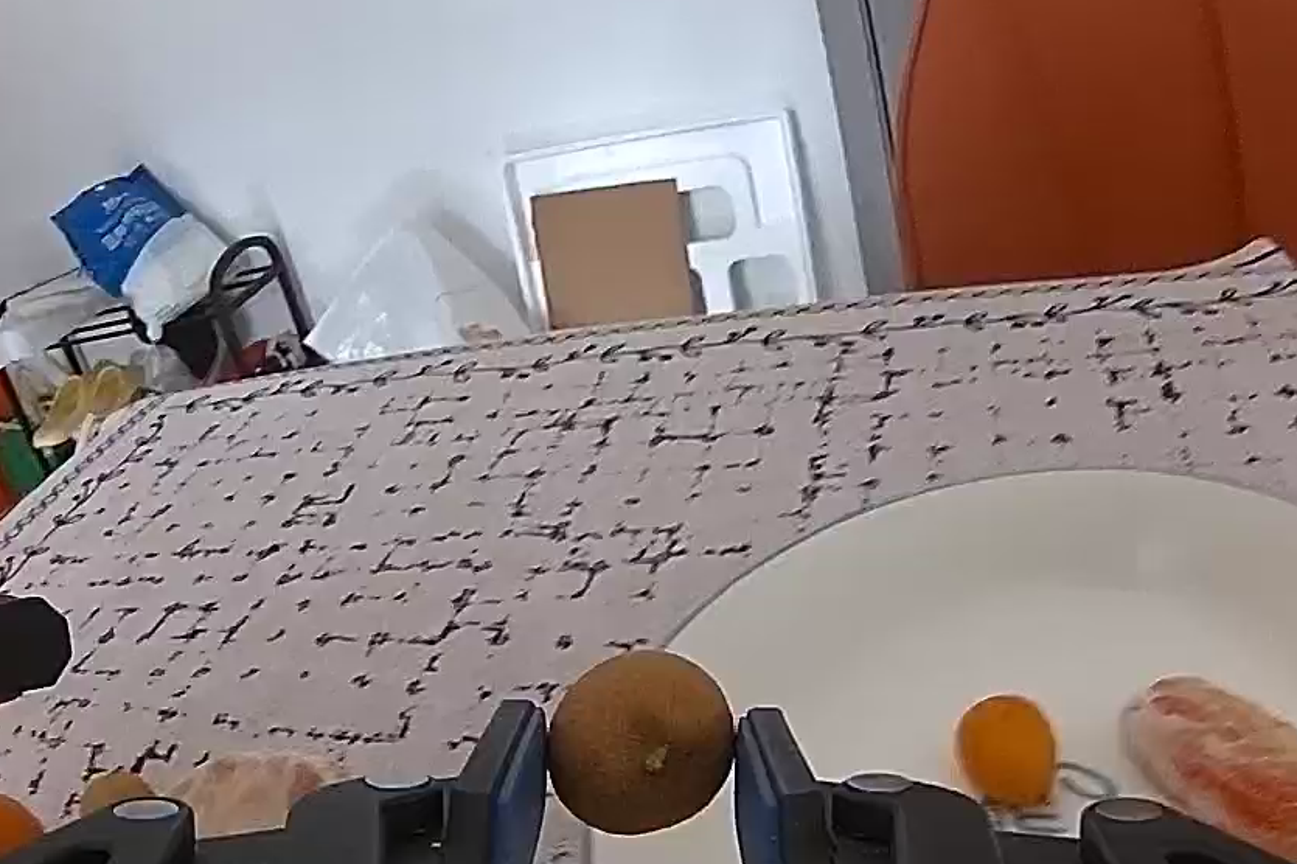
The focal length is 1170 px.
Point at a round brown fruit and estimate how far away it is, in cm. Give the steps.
Location: (640, 742)
Opposite edges: (642, 650), (642, 835)
Span in pixels = 835 - 650 = 185 px
Physical span: about 2.0 cm
Distance = focal length * physical span / span in pixels = 1170 * 2.0 / 185 = 12.6 cm
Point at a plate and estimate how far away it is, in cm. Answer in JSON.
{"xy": [1083, 547], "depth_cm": 28.9}
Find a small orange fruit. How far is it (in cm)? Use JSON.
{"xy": [1008, 745], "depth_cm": 24.1}
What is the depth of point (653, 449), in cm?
43.2
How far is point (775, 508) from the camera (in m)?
0.377
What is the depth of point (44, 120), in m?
1.912
